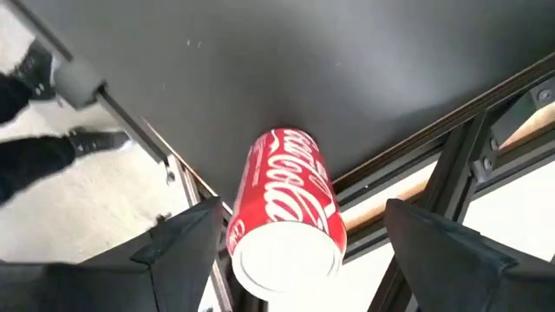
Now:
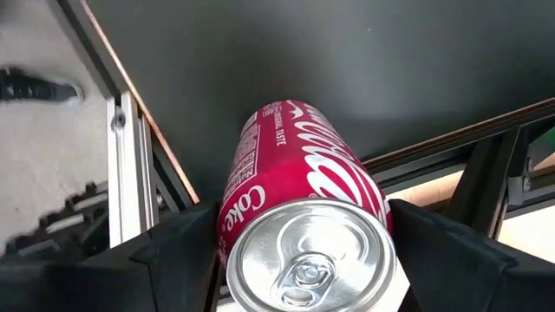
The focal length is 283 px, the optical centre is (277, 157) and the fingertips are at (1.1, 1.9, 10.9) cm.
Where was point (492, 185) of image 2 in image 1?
[455, 173]
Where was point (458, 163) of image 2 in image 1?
[441, 151]
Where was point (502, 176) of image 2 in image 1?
[464, 162]
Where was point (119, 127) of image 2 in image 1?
[172, 182]
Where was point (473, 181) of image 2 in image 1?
[442, 170]
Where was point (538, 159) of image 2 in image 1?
[504, 136]
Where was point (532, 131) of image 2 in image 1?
[493, 113]
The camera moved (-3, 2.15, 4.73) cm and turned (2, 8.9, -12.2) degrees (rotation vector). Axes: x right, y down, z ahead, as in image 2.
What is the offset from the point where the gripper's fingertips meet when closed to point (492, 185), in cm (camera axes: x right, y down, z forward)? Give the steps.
In image 1: (455, 173)
Lens distortion: small
With the camera's turn undone = (455, 173) rotated by (-2, -8.9, 12.2) degrees = (392, 211)
Parallax in x = 392 - 492 = -100 px
Pixels from centre = 392 - 277 = 115 px
Depth = (focal length × move right - pixels from centre × move ahead) / parallax = (283 × (-3) - 115 × 4.73) / (-100) = (-849 - 543.95) / (-100) = -1392.95 / (-100) = 13.9 cm
Right of the camera = (x - centre x) × depth / focal length = (492 - 277) × 13.9 / 283 = 10.6 cm
Down from the camera = (y - centre y) × depth / focal length = (185 - 157) × 13.9 / 283 = 1.4 cm
Offset = (right, down, depth) - fingertips = (10.6, 1.4, 13.9) - (1.1, 1.9, 10.9) = (9.5, -0.5, 3.0) cm
Is that point where the fingertips would close? no
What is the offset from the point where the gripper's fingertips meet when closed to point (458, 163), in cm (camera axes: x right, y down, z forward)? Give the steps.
In image 1: (441, 151)
Lens distortion: small
With the camera's turn undone = (441, 151) rotated by (-2, -8.9, 12.2) degrees = (384, 189)
Parallax in x = 384 - 458 = -74 px
Pixels from centre = 384 - 277 = 107 px
Depth = (focal length × move right - pixels from centre × move ahead) / parallax = (283 × (-3) - 107 × 4.73) / (-74) = (-849 - 506.11) / (-74) = -1355.11 / (-74) = 18.3 cm
Right of the camera = (x - centre x) × depth / focal length = (458 - 277) × 18.3 / 283 = 11.7 cm
Down from the camera = (y - centre y) × depth / focal length = (163 - 157) × 18.3 / 283 = 0.4 cm
Offset = (right, down, depth) - fingertips = (11.7, 0.4, 18.3) - (1.1, 1.9, 10.9) = (10.6, -1.5, 7.4) cm
Is that point where the fingertips would close? no
